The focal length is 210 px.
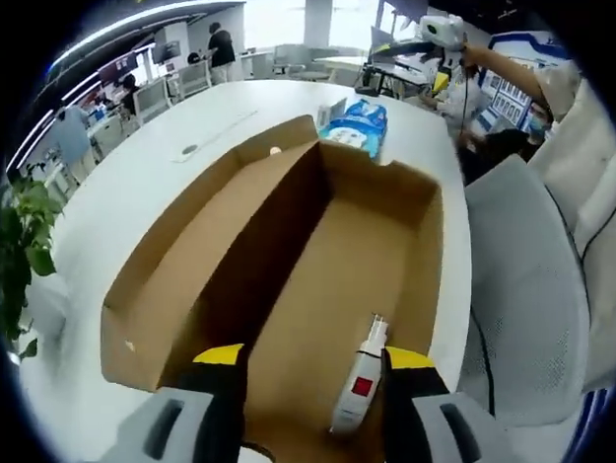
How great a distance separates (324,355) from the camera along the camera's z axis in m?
0.173

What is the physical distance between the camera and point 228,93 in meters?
0.711

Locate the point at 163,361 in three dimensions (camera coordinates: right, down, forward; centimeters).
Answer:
(-9.7, 8.1, 9.1)

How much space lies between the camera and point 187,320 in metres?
0.112

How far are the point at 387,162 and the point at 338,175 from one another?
170mm

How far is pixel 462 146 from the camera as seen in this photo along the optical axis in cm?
86.2

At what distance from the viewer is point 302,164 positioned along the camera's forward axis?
0.216m

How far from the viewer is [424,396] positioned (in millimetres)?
49

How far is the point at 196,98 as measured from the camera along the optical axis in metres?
0.741

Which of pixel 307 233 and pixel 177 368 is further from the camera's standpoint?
pixel 307 233

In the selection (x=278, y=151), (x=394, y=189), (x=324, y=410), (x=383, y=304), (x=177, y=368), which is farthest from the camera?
(x=278, y=151)

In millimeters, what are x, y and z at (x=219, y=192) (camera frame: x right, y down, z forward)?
(-134, -62, 291)

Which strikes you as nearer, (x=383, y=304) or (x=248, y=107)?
(x=383, y=304)

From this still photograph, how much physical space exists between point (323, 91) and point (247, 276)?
771mm

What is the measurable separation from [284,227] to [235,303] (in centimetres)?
9.1

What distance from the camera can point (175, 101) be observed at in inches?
84.38

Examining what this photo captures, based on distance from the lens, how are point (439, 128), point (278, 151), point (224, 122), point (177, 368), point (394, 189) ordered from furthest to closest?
point (439, 128) → point (224, 122) → point (278, 151) → point (394, 189) → point (177, 368)

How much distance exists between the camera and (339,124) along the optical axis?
375 millimetres

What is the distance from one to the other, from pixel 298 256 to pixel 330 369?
0.427 feet

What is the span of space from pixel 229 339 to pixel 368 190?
0.232 metres

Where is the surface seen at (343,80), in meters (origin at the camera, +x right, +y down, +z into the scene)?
(0.383, -1.765, 1.921)

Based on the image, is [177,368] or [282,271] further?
[282,271]

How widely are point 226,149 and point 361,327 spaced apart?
0.408m
